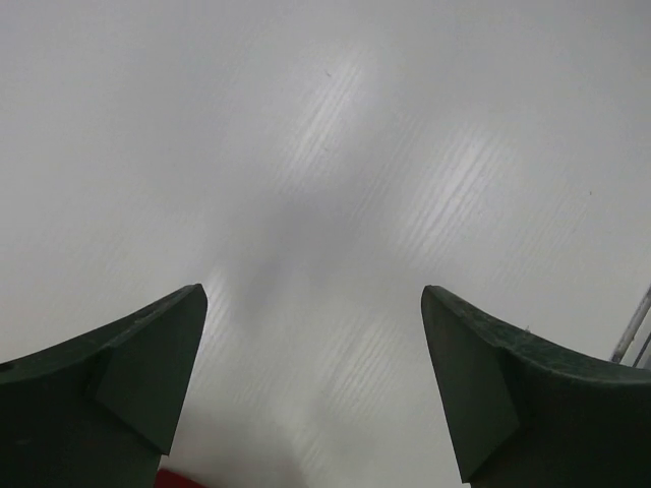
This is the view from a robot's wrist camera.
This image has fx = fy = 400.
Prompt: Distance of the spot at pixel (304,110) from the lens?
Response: Its depth is about 0.263m.

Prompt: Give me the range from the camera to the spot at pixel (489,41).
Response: 0.278m.

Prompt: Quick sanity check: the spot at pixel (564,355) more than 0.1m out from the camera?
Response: nope

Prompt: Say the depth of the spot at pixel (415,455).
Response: It's about 0.273m away.

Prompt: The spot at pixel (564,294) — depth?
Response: Around 0.286m.

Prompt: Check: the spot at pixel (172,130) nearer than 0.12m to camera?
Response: nope

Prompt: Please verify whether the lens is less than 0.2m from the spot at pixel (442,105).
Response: nope

